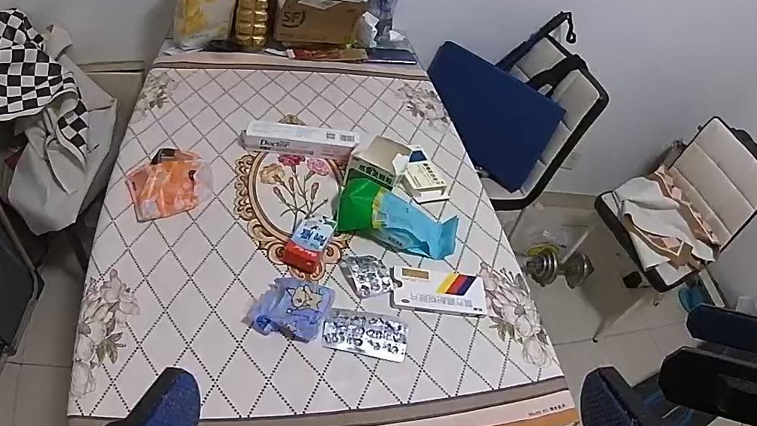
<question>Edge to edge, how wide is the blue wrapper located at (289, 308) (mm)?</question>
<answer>90 millimetres</answer>
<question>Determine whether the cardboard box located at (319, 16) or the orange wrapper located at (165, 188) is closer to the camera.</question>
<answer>the orange wrapper</answer>
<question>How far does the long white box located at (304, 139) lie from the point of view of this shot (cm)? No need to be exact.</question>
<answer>79 centimetres</answer>
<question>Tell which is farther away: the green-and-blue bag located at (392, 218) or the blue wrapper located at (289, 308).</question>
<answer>the green-and-blue bag</answer>
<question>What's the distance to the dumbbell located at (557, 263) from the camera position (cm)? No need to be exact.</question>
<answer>178 centimetres</answer>
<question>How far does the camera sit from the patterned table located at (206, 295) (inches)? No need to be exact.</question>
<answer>23 inches</answer>
